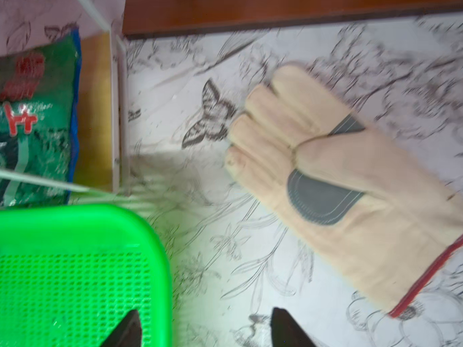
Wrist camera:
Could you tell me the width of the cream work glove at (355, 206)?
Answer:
~0.133 meters
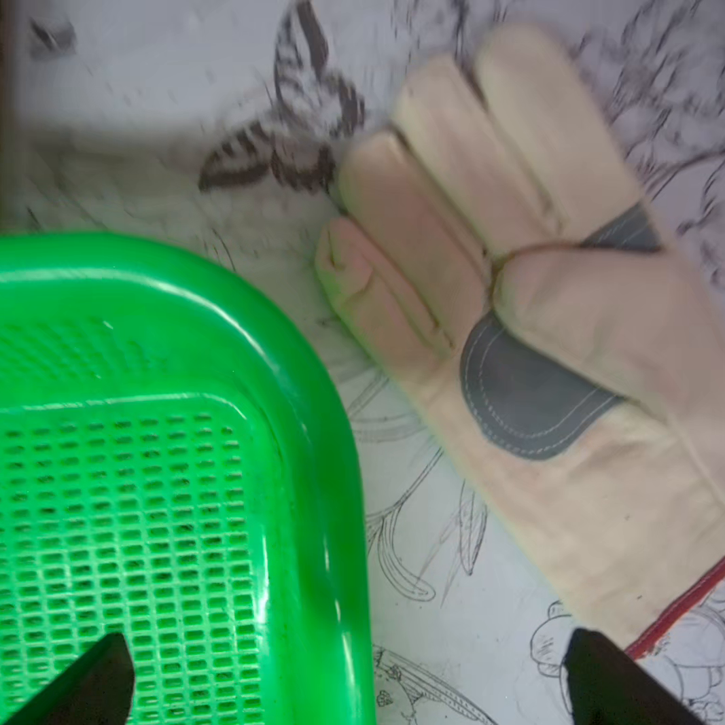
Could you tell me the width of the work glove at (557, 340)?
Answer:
~0.134 meters
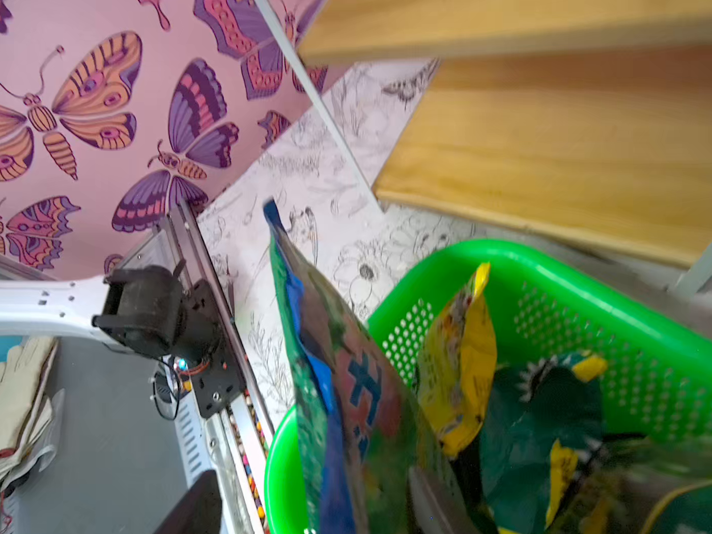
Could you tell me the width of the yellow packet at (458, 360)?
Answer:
~0.052 meters
